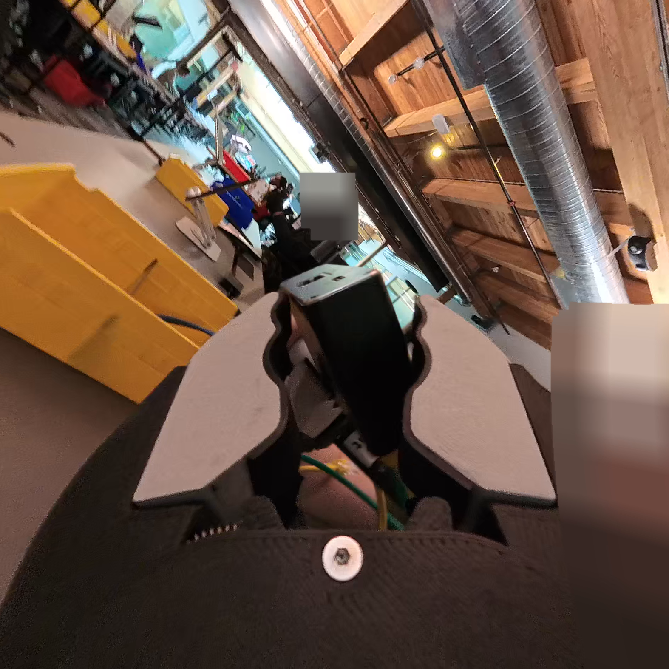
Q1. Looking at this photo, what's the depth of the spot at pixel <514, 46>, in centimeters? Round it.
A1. I'd estimate 192 cm.

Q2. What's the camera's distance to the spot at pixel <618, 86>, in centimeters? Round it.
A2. Approximately 186 cm.

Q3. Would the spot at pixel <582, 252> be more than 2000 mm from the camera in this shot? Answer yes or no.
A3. yes

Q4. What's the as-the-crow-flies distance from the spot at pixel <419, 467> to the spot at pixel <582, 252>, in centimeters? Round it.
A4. That's roughly 357 cm.

